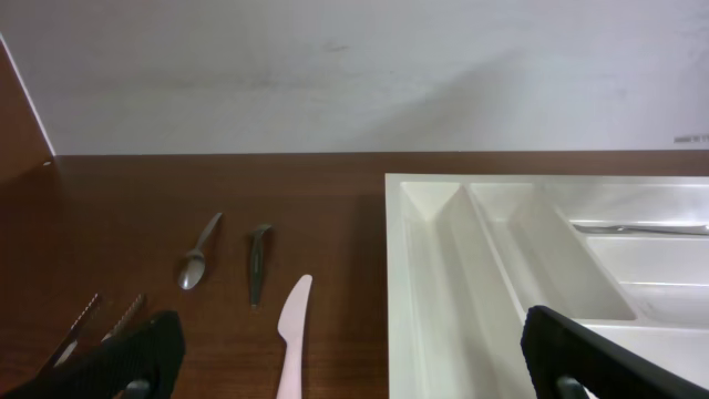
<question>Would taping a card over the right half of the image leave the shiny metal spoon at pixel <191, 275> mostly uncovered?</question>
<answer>yes</answer>
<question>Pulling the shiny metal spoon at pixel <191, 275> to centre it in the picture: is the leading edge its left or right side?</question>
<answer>right</answer>
